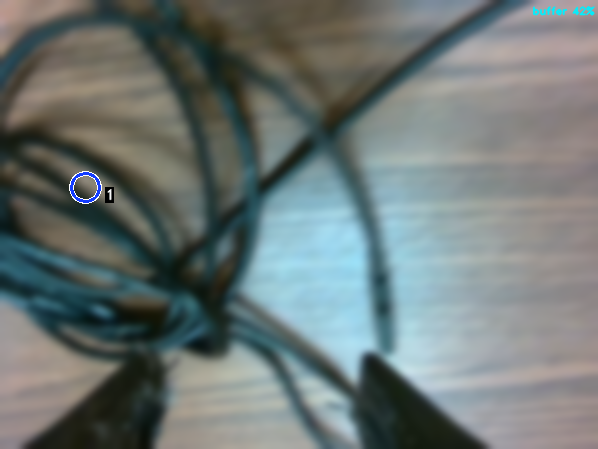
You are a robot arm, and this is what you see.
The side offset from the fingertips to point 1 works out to 65 millimeters to the left.
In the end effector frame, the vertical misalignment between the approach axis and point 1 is 23 millimeters up.
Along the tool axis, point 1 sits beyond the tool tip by 64 millimeters.
